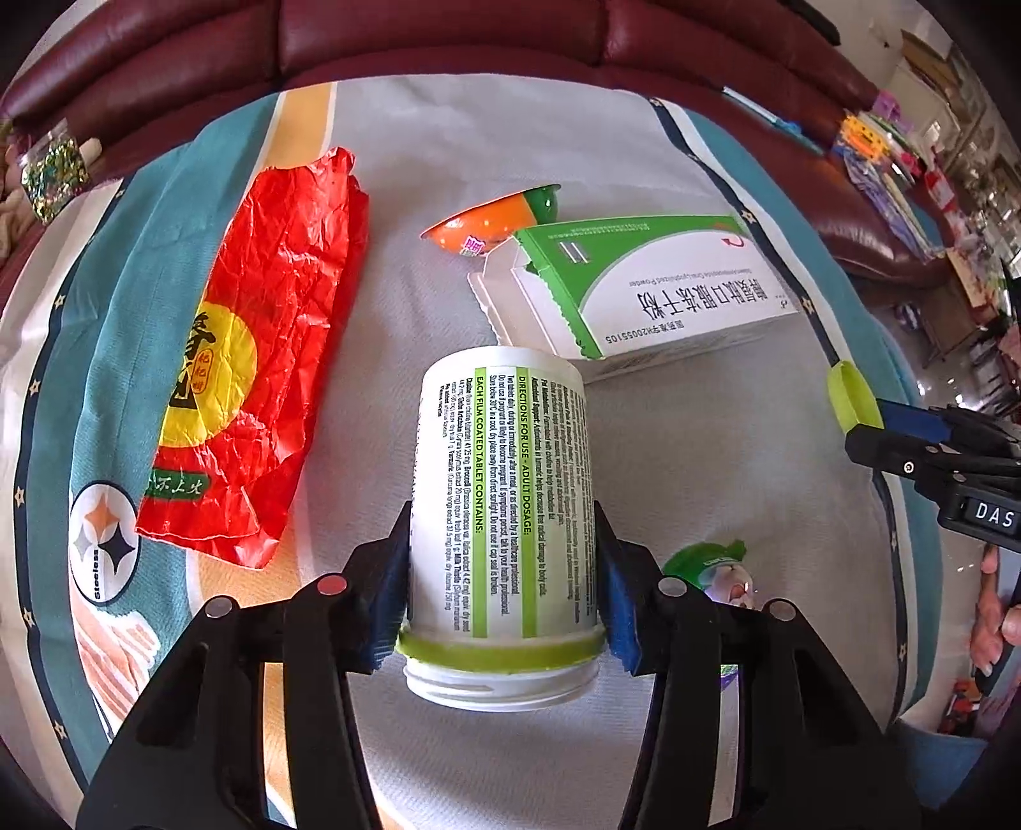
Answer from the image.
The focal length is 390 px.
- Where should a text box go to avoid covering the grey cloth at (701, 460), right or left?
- Left.
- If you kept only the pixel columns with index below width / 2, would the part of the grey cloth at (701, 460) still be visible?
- No.
